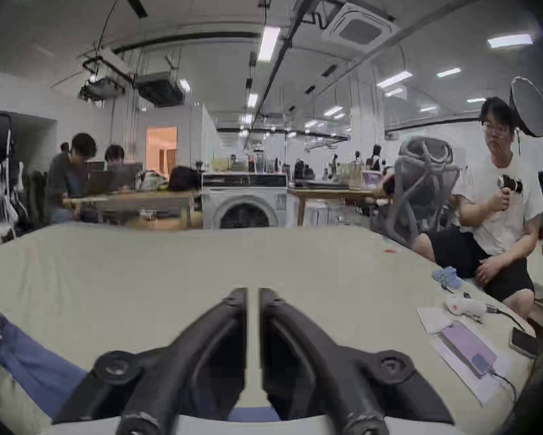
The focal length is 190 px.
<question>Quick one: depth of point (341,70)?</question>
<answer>561.6 centimeters.</answer>
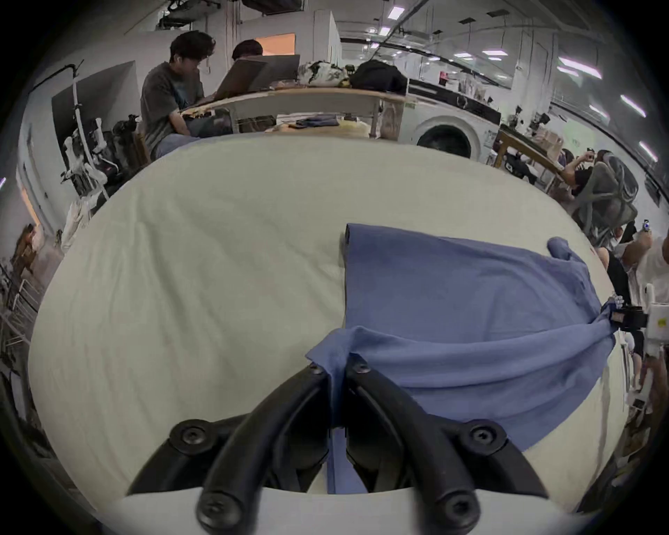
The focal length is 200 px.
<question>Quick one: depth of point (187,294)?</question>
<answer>17.4 centimeters.</answer>
